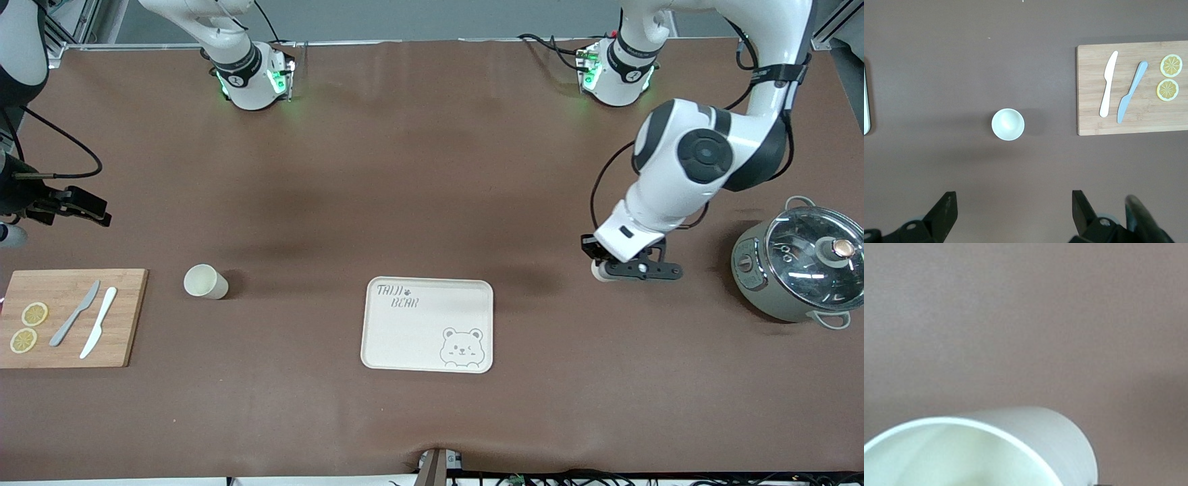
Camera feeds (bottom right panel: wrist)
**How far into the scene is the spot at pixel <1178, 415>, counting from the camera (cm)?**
36.7 centimeters.

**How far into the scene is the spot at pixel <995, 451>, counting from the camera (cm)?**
21.2 centimeters.

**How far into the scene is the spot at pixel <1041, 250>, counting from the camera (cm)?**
37.3 centimeters.

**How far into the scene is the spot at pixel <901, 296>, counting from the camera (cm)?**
39.8 centimeters.

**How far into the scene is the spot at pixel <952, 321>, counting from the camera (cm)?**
39.3 centimeters.

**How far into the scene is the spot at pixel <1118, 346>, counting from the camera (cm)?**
37.0 centimeters.

